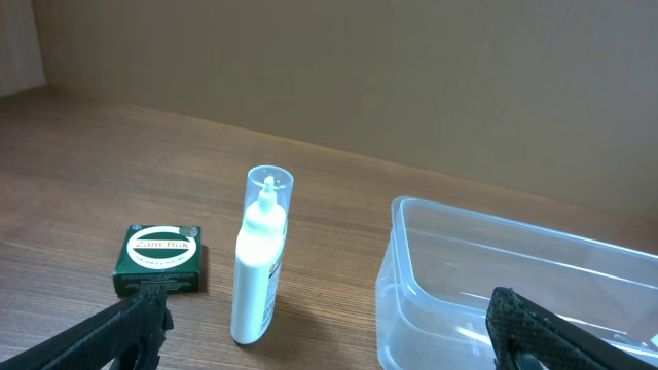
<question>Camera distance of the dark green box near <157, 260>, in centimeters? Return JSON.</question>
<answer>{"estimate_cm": 27.7}</answer>
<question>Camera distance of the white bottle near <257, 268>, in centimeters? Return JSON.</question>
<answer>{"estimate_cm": 21.0}</answer>
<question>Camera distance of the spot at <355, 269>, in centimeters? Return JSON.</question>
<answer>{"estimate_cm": 35.4}</answer>
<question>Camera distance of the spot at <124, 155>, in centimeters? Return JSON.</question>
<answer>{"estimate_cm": 45.2}</answer>
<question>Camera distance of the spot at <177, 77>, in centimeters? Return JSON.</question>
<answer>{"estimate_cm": 57.0}</answer>
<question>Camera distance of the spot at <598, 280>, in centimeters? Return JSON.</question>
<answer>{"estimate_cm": 32.2}</answer>
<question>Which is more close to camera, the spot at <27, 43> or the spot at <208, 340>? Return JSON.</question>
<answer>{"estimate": "spot at <208, 340>"}</answer>
